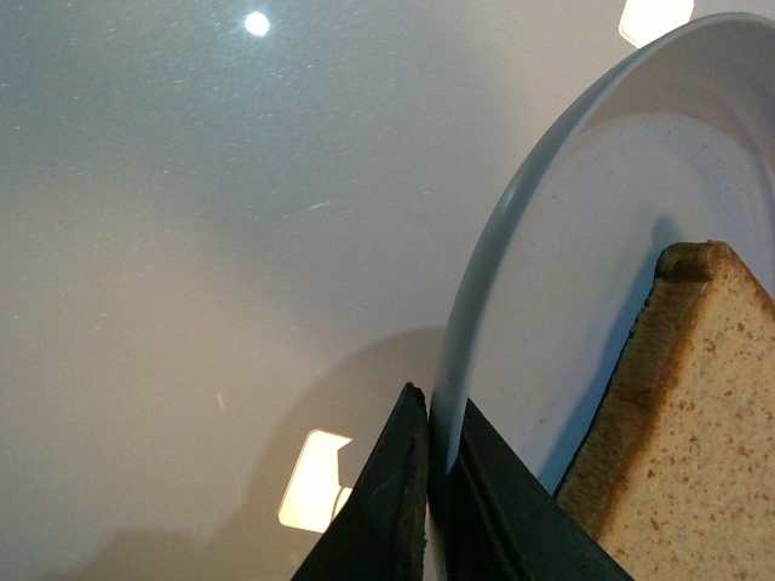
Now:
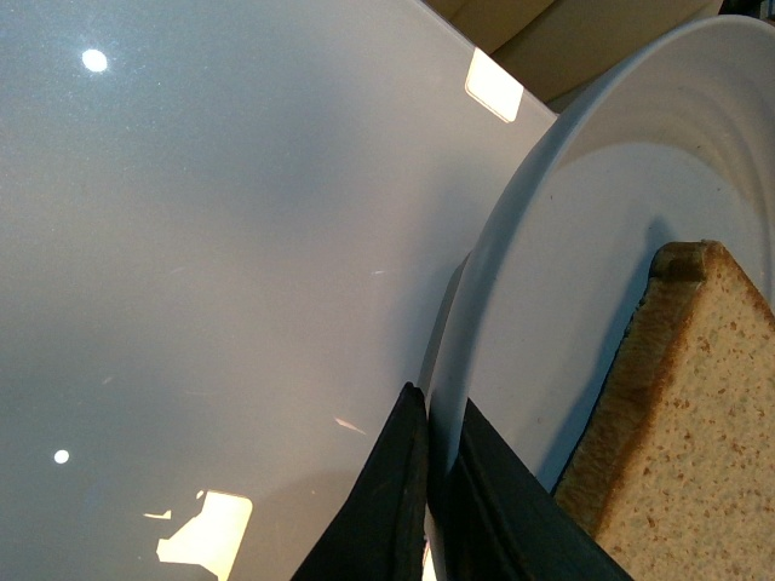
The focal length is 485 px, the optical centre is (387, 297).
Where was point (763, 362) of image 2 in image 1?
moved
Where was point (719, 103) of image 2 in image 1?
moved
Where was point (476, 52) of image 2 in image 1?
out of view
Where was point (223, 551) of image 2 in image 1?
hidden
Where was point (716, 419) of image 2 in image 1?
moved
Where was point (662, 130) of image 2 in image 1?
moved
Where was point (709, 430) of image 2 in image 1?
moved
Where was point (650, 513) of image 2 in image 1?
moved
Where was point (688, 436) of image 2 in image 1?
moved
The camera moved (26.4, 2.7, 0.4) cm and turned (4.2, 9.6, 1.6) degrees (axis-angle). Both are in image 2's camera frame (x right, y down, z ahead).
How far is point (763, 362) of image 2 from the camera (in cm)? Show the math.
In image 1: it moved, so can't triangulate
Depth ≈ 15.2 cm
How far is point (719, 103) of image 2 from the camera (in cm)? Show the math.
In image 1: it moved, so can't triangulate
Depth ≈ 14.4 cm
